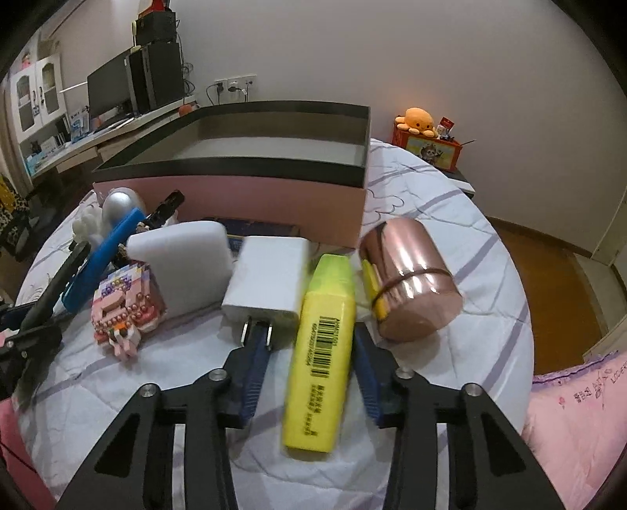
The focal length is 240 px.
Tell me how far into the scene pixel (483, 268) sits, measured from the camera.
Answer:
Somewhere near 14.8 cm.
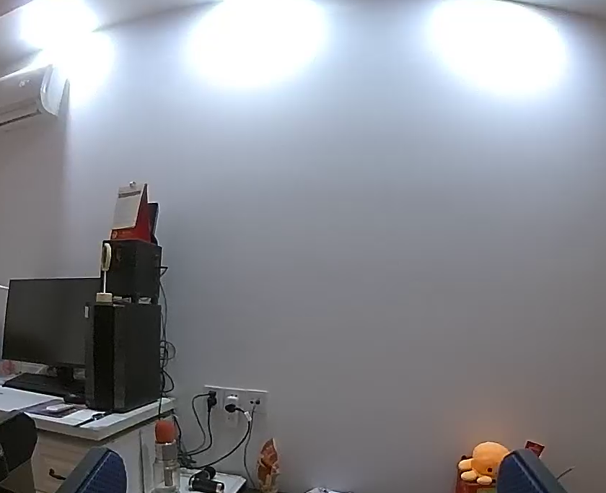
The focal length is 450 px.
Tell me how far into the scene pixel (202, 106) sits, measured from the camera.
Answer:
Somewhere near 180.1 cm.
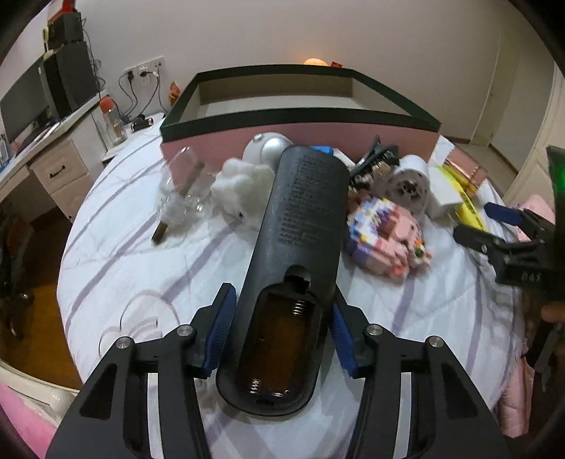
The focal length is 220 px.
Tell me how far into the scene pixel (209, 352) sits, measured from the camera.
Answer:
Somewhere near 6.6 cm.
